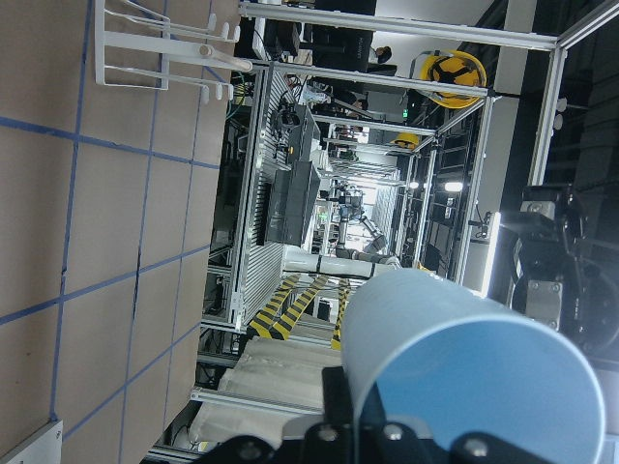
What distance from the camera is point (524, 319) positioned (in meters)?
0.130

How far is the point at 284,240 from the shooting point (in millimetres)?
2133

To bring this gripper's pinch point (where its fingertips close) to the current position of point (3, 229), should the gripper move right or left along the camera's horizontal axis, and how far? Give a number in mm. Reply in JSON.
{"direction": "left", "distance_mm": 382}

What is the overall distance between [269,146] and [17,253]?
158.9 cm

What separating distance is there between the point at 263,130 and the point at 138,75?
46.59 inches

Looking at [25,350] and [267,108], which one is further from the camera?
[267,108]

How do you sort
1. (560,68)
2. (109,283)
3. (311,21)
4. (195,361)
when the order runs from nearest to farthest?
(109,283) → (560,68) → (311,21) → (195,361)

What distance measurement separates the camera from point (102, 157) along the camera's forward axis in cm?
72.1

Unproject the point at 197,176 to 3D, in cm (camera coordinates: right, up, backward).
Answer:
(-30.1, 15.1, -118.1)

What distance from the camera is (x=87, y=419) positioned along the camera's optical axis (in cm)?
80.1

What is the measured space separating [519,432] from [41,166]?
62.2cm

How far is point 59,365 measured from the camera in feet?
2.267

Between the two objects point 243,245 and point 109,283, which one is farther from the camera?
point 243,245

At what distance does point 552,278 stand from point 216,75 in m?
1.096

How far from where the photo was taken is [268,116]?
78.88 inches

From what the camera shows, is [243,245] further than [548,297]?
Yes

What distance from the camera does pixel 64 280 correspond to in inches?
26.40

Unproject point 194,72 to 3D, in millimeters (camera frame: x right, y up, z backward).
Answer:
(-275, 378, -1052)

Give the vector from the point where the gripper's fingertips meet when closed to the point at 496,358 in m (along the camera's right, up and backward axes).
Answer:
(0.060, 0.009, -0.016)

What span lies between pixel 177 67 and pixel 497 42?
85.5cm

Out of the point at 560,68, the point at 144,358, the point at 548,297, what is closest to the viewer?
the point at 548,297

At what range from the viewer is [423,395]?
7.84 inches

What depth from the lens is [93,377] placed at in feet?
2.615

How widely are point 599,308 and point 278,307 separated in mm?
2245

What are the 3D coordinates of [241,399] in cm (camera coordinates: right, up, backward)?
(-22.9, -53.7, -145.0)

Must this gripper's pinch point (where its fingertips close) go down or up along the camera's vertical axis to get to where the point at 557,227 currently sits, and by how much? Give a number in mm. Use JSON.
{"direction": "up", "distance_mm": 61}

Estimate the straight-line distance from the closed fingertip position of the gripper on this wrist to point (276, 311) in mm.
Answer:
2299
